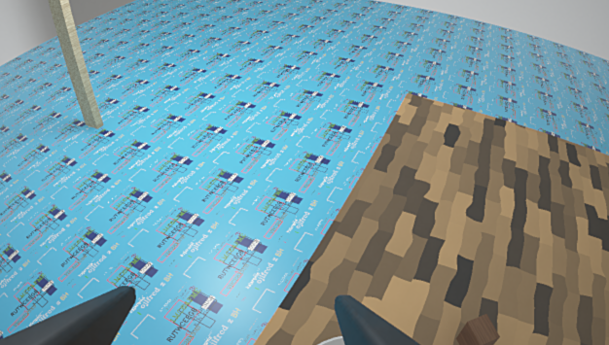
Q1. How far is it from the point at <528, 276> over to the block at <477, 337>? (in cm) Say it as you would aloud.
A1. twenty-one centimetres

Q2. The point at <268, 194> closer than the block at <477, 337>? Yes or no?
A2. no

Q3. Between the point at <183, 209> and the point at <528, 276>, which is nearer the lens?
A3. the point at <528, 276>

